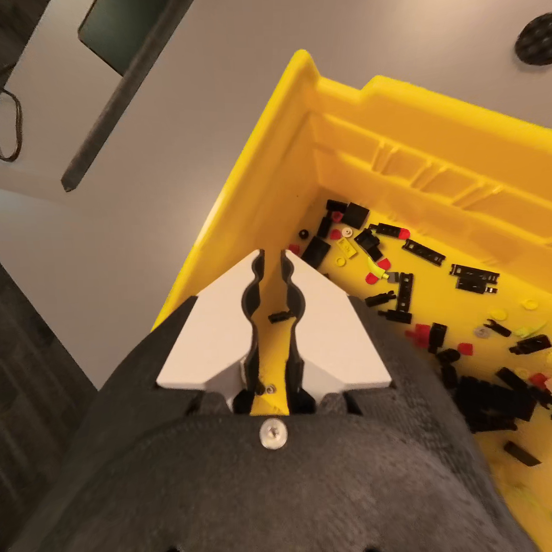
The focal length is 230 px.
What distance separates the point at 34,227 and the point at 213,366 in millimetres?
351

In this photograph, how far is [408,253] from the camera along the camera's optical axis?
176 millimetres

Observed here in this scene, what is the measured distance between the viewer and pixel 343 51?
19.1 centimetres

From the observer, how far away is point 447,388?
0.539 feet

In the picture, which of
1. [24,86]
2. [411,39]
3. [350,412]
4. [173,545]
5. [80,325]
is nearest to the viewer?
[173,545]

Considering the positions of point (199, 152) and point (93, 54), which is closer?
point (199, 152)

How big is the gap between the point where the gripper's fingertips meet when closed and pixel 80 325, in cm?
25.3

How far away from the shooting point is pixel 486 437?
0.536 feet

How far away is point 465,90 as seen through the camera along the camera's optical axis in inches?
6.69

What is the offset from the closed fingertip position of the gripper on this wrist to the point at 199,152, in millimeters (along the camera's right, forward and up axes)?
(-75, 72, 104)

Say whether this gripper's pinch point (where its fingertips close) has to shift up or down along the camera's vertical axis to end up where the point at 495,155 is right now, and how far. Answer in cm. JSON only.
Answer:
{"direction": "up", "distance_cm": 3.0}

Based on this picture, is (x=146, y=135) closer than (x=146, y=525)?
No

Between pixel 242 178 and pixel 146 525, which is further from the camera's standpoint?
pixel 242 178

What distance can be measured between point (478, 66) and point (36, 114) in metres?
0.447

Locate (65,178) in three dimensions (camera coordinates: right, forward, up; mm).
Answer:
(-240, 264, 111)

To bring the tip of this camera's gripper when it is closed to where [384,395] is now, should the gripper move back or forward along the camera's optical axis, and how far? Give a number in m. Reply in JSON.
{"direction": "back", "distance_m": 0.090}

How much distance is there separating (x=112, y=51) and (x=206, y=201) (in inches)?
8.04

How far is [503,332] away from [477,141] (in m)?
0.141

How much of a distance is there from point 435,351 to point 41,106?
0.481 meters

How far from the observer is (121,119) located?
24.7 centimetres

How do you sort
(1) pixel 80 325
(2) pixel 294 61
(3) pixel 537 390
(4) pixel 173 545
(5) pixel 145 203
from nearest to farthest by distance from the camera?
(4) pixel 173 545 < (2) pixel 294 61 < (3) pixel 537 390 < (5) pixel 145 203 < (1) pixel 80 325

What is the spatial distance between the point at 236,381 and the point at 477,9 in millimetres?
292

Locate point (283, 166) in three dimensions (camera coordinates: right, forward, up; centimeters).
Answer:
(0.4, 13.1, 6.2)

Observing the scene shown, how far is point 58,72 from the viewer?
0.268 m

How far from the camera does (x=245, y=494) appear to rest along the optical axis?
0.042 m

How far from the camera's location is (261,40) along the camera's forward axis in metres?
0.209

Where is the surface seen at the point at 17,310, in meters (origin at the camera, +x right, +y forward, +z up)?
(-1.547, 1.385, -0.204)
